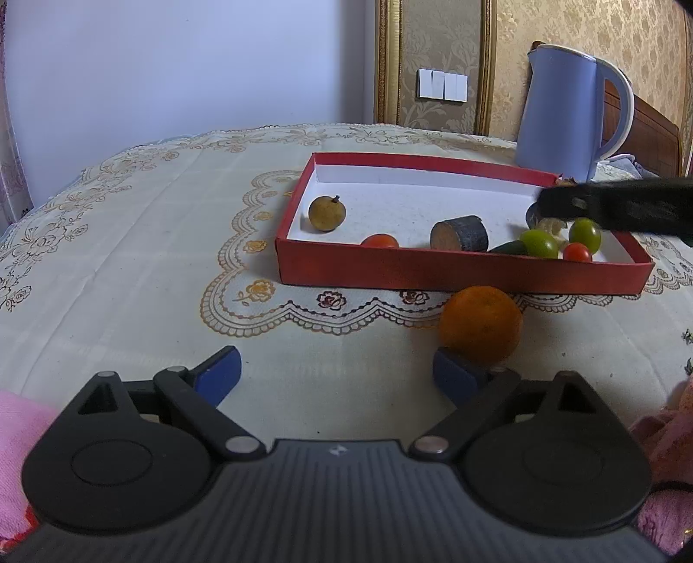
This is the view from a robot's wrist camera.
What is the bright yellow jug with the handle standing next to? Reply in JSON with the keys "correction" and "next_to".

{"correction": "The jug is blue, not yellow", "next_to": "the red-sided box"}

Distance of the point at (x=463, y=434) from camera < 9 cm?

Yep

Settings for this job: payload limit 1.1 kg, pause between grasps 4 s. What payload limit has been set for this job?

The payload limit is set to 1.1 kg.

Which one's nearer, the orange at (x=480, y=324) or the point at (x=253, y=78)?

The orange at (x=480, y=324)

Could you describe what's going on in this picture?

A black gripper with blue fingertips reaches over a table covered with a pale, patterned cloth, with a round orange fruit near its right finger. Behind it is a shallow box with red sides and a white inside, holding several small fruit- or vegetable-like items. A blue jug stands at the back right, near a wall with white switches.

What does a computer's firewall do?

Filters network traffic to block unwanted connections

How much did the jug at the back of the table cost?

The photo doesn't show what the jug cost, so I can't tell.

How far is the red box at (x=455, y=271) from where the picture was taken?

Approx. 18.6 cm

